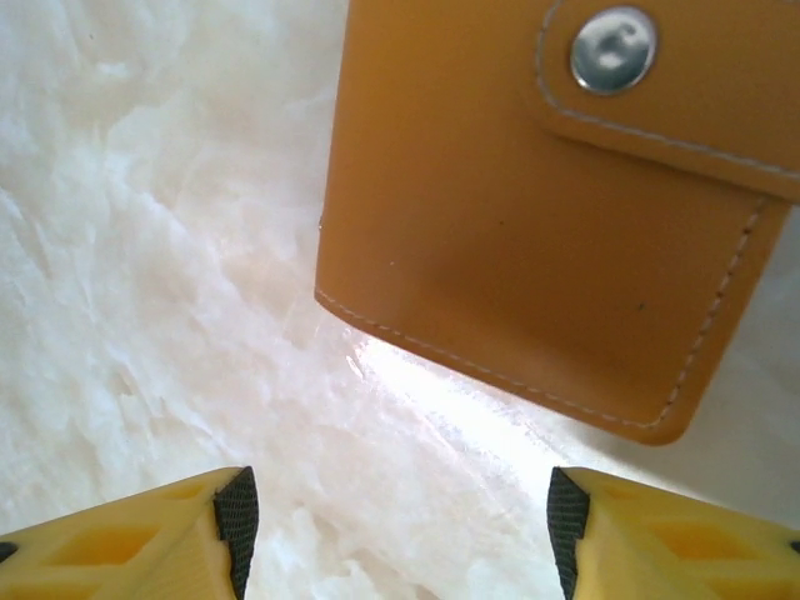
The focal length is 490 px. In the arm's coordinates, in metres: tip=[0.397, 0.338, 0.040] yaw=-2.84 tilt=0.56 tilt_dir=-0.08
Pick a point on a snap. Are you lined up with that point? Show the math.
Snap: pixel (613, 51)
Where the gripper would land: (460, 428)
Offset right in the picture: about 0.030 m
Offset up in the picture: about 0.073 m
Picture right, in the arm's axes = (cos(yaw), sin(yaw)) = (cos(-2.84), sin(-2.84)) = (-0.955, -0.297)
Picture up, in the arm's axes = (-sin(yaw), cos(yaw)) = (0.297, -0.955)
Move = offset right * picture right + offset up * picture up = 0.030 * (-0.955, -0.297) + 0.073 * (0.297, -0.955) = (-0.007, -0.079) m
Goal = tip + move = (0.397, 0.338) + (-0.007, -0.079) = (0.390, 0.259) m
Length of the move = sqrt((-0.007)^2 + (-0.079)^2) = 0.079 m
Lined up (within 0.02 m)? 0.079 >= 0.02, so no
